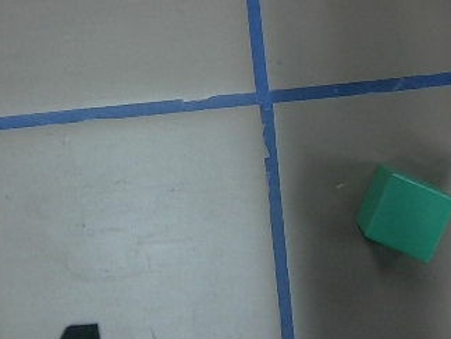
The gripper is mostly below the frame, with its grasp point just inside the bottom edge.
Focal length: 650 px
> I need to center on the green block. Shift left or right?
right
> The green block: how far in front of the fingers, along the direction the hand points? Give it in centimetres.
29.3
